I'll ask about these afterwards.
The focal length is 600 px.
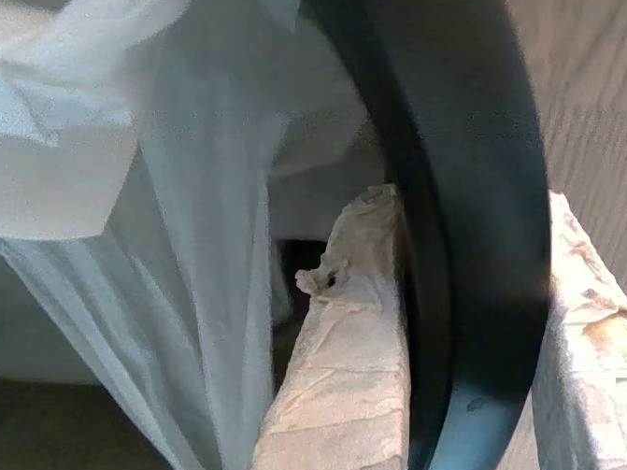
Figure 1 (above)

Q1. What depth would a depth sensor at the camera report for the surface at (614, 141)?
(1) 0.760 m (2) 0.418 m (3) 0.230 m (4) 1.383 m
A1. (2) 0.418 m

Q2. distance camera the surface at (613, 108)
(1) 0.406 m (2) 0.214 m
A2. (1) 0.406 m

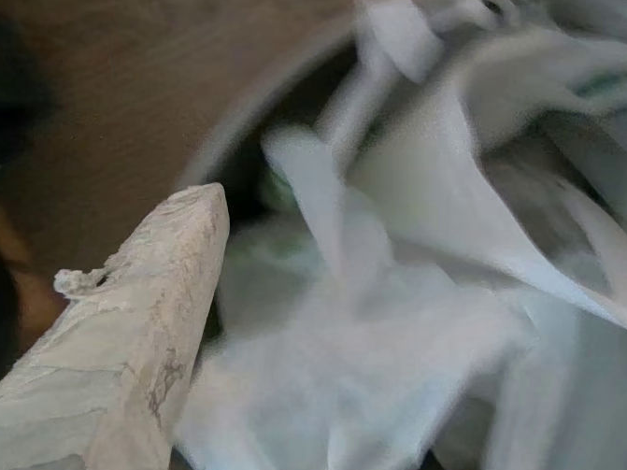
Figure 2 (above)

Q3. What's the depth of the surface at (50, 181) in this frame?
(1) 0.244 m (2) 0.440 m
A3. (2) 0.440 m

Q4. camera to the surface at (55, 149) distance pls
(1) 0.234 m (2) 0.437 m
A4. (2) 0.437 m

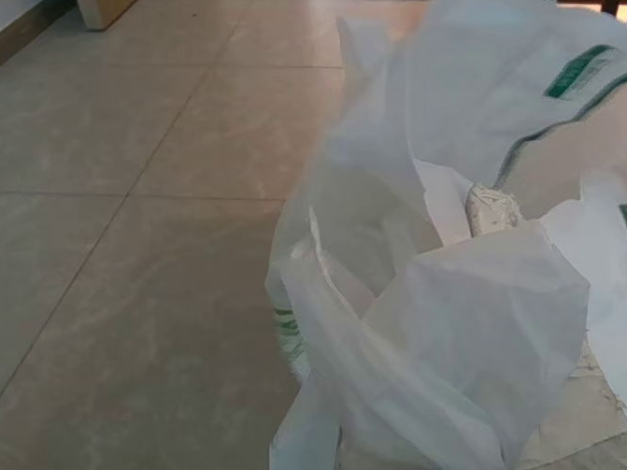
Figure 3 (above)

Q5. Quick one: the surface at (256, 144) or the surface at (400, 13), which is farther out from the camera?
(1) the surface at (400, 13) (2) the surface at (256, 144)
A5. (1) the surface at (400, 13)

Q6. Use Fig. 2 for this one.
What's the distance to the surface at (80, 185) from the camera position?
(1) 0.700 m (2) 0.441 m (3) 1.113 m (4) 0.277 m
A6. (2) 0.441 m

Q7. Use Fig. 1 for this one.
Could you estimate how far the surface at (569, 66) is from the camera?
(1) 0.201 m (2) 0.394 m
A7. (2) 0.394 m

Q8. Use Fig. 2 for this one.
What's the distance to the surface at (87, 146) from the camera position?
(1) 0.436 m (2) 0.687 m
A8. (1) 0.436 m

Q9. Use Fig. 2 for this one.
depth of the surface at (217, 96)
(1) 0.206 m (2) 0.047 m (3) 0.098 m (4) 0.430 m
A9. (4) 0.430 m

